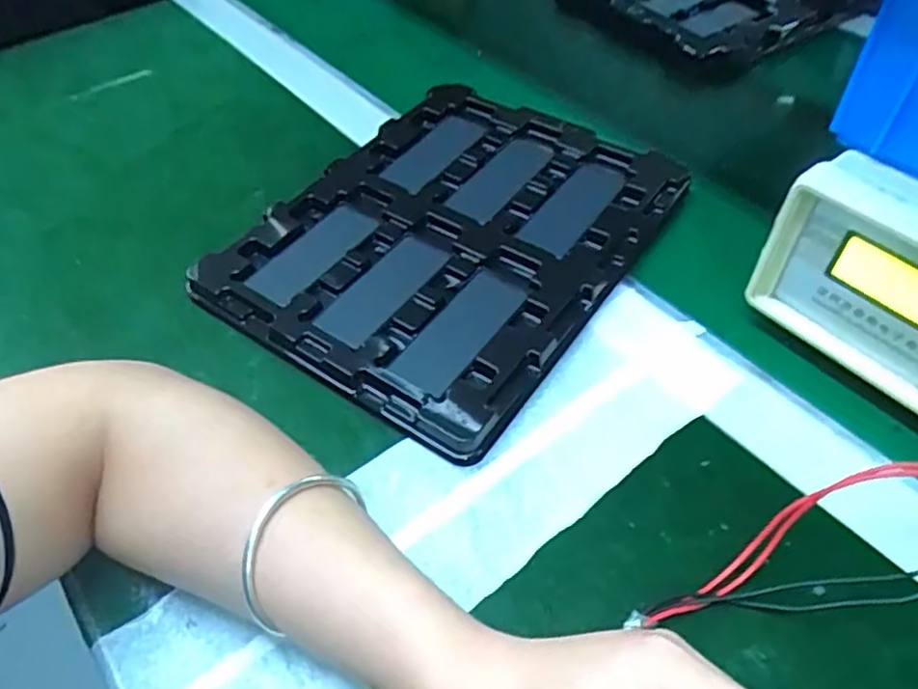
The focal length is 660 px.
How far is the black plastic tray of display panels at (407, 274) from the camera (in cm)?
44.4
